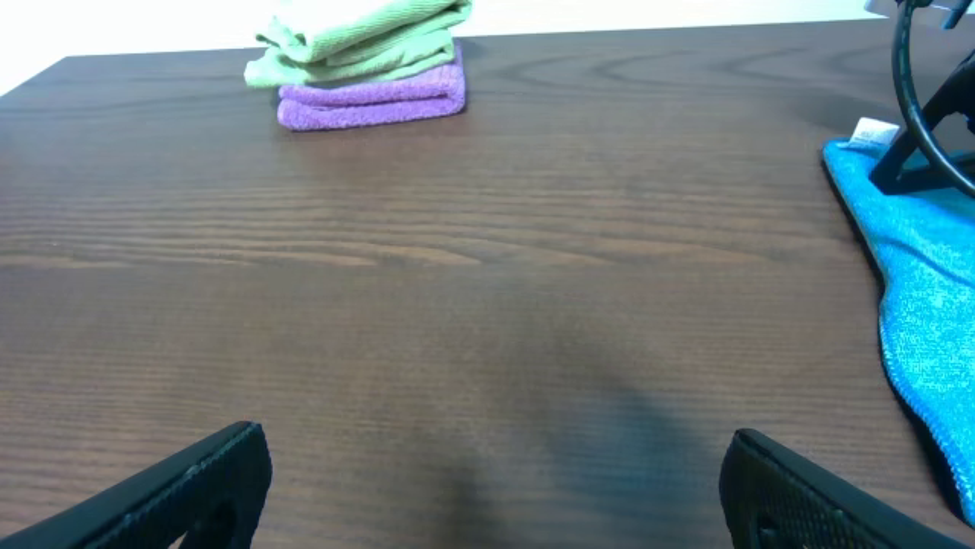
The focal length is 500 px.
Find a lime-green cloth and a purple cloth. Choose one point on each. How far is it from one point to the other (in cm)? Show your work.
Lime-green cloth: at (387, 40), depth ~ 40.2 cm
Purple cloth: at (418, 98), depth ~ 40.5 cm
Offset across the image ~ 5.3 cm
Depth offset = 40.5 - 40.2 = 0.3 cm
Total distance = sqrt(offset across the image**2 + depth offset**2) = sqrt(5.3**2 + 0.3**2) = 5.3 cm
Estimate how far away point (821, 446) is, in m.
0.198
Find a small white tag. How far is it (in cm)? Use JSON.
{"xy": [875, 131], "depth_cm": 30.9}
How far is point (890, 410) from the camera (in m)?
0.207
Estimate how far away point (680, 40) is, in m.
0.494
